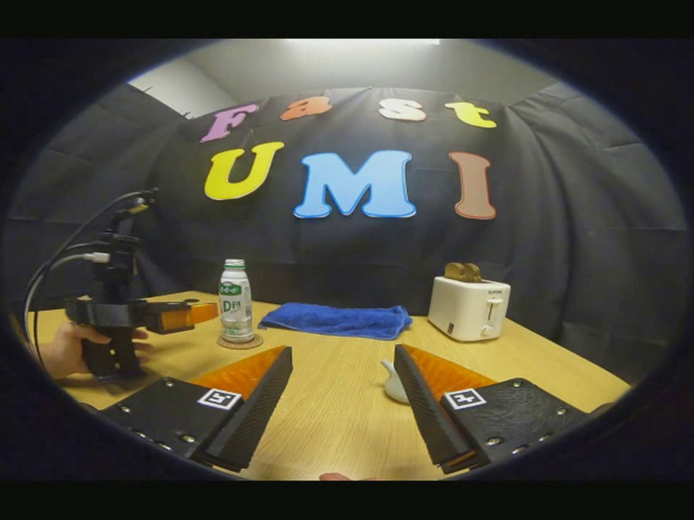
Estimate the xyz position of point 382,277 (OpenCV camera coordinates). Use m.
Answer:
(0.101, 0.057, 0.655)

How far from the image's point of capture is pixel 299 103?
828 millimetres

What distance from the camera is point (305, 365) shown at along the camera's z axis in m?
0.341

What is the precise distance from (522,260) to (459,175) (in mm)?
375

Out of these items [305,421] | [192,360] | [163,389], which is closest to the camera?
[163,389]

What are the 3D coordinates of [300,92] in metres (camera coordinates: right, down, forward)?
(-0.213, -0.962, 0.858)

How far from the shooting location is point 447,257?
641 millimetres

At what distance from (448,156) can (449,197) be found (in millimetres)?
186

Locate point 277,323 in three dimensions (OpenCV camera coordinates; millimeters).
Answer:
(-159, 165, 494)

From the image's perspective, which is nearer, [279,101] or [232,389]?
[232,389]

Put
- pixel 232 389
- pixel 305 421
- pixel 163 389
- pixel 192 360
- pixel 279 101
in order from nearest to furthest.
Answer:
pixel 163 389 → pixel 232 389 → pixel 305 421 → pixel 192 360 → pixel 279 101

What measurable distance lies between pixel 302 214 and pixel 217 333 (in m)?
0.443

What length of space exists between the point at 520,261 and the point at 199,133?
139.8 cm

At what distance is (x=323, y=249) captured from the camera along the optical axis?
0.660 meters

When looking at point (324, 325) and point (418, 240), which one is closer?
point (324, 325)

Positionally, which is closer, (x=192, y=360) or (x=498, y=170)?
(x=192, y=360)

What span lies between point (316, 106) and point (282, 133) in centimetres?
24.8

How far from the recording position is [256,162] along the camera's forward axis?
72.1 cm

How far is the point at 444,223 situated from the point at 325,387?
0.580 meters

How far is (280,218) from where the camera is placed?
2.229ft

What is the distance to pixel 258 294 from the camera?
69.9 centimetres

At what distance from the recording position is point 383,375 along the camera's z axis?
0.320 meters

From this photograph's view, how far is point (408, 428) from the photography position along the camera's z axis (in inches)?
7.22
